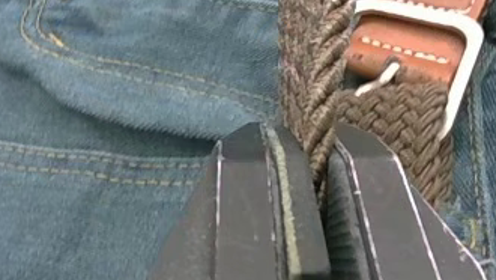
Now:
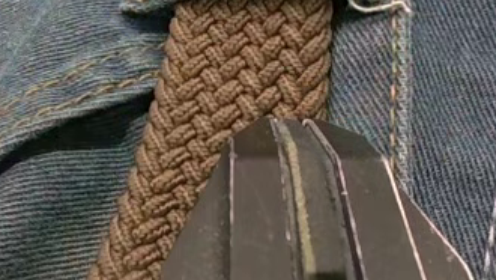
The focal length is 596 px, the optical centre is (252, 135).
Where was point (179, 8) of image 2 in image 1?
hidden
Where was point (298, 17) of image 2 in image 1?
hidden
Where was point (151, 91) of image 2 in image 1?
out of view
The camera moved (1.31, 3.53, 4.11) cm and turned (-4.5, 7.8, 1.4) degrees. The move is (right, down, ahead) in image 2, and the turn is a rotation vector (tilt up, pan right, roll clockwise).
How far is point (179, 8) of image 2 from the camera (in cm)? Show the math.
Same point in image 1: hidden, so can't triangulate
Depth by eye ≈ 10.6 cm
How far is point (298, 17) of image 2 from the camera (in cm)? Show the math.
Same point in image 1: hidden, so can't triangulate
Depth by eye ≈ 10.1 cm
